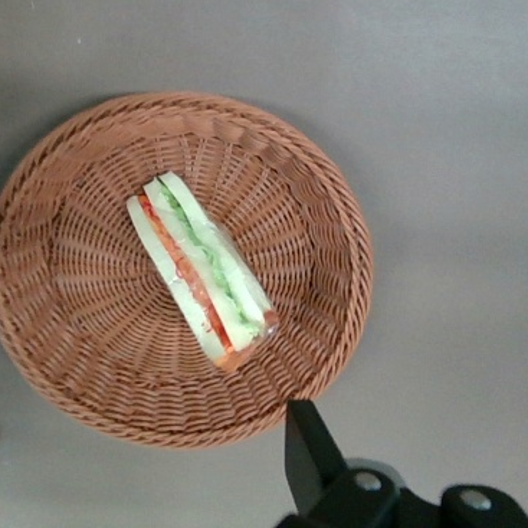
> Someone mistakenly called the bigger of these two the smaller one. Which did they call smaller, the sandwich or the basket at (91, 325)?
The basket.
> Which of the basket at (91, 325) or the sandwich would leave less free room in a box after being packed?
The basket.
